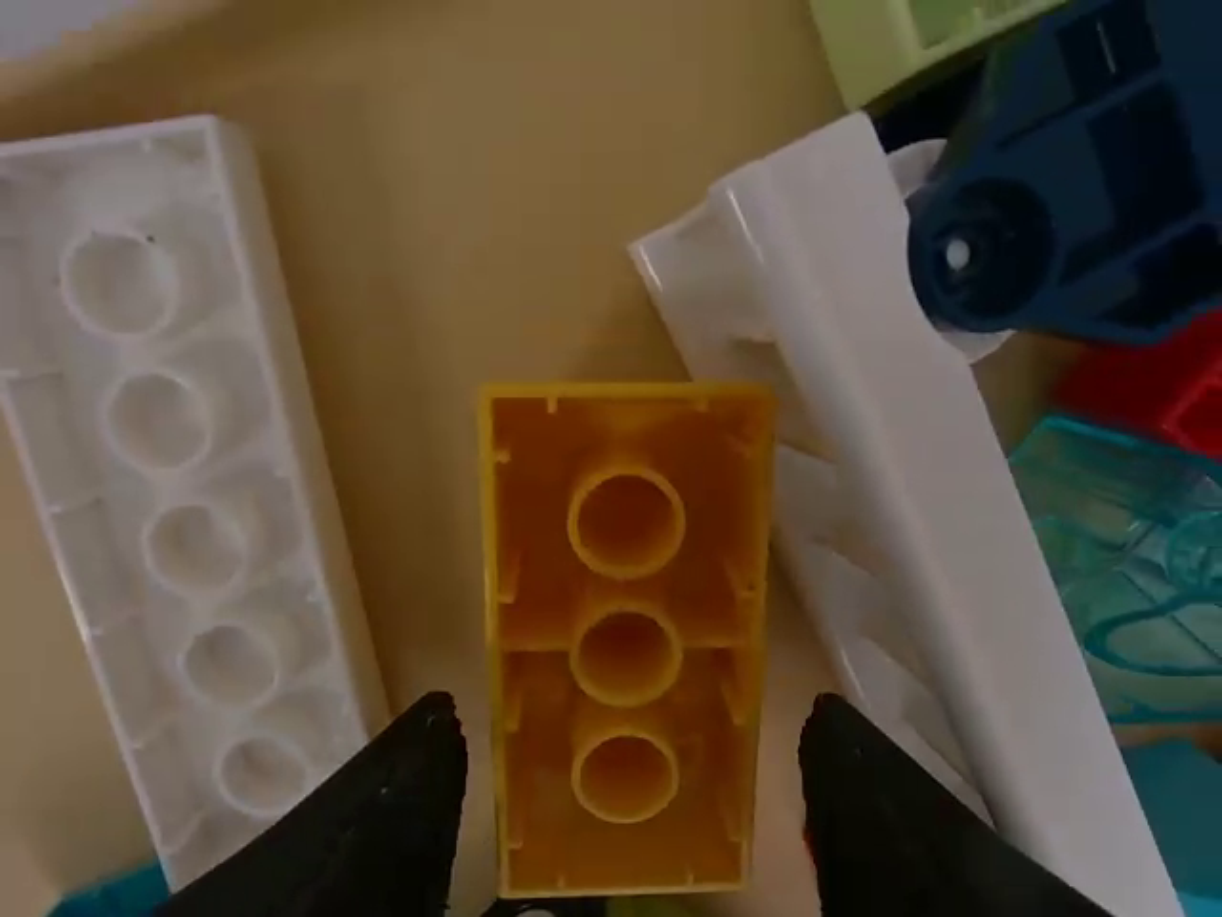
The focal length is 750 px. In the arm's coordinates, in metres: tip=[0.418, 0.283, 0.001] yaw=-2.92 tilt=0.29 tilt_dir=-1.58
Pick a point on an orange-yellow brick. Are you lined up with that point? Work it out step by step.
Orange-yellow brick: pixel (627, 660)
Where the gripper would land: (631, 736)
Error right in the image ≈ -0.001 m
Error up in the image ≈ 0.014 m
Image right, in the arm's axes = (cos(yaw), sin(yaw)) = (cos(-2.92), sin(-2.92)) = (-0.976, -0.220)
Image up, in the arm's axes = (-sin(yaw), cos(yaw)) = (0.220, -0.976)
Move = error right * image right + error up * image up = -0.001 * (-0.976, -0.220) + 0.014 * (0.220, -0.976) = (0.004, -0.013) m
Goal = tip + move = (0.418, 0.283) + (0.004, -0.013) = (0.422, 0.270) m
Distance to move = sqrt(0.004^2 + (-0.013)^2) = 0.014 m
Lined up (within 0.02 m)? 0.014 < 0.02, so yes
